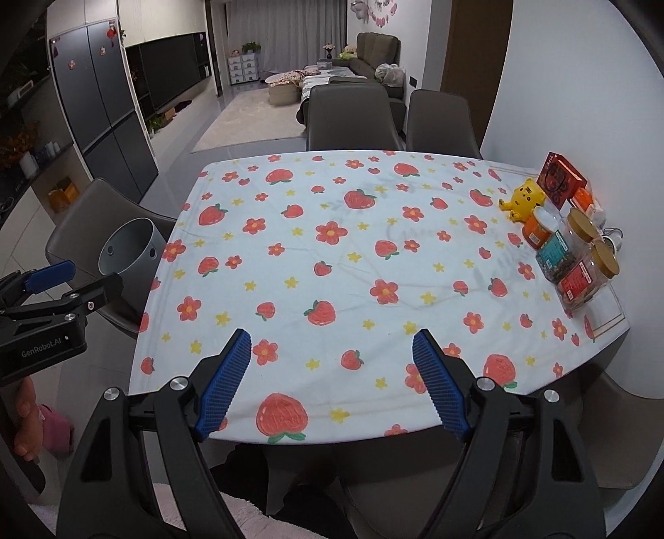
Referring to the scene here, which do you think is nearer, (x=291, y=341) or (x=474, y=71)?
(x=291, y=341)

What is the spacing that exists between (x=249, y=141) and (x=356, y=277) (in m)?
2.531

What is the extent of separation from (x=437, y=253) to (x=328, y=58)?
4950mm

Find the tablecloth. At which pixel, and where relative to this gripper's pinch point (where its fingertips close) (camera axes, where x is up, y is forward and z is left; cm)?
(374, 270), offset (3.0, 35.9, -8.1)

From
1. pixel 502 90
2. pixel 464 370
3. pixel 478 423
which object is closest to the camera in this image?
pixel 478 423

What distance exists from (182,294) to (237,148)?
2365 millimetres

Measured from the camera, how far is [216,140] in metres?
2.497

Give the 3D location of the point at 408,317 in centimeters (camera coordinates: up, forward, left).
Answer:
(-8.9, 42.8, -13.5)

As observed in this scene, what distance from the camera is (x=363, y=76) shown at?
265.1 cm

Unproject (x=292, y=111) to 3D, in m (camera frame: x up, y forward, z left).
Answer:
(2.038, 2.896, 0.515)

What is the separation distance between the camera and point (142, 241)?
678 mm

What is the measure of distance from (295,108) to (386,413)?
11.757 ft

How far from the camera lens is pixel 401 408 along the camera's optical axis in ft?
1.094

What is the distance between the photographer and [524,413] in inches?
2.46

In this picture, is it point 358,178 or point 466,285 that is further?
point 358,178

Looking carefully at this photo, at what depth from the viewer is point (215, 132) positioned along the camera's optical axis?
8.662 ft

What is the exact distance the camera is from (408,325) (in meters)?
0.418

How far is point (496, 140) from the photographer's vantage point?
41.29 inches
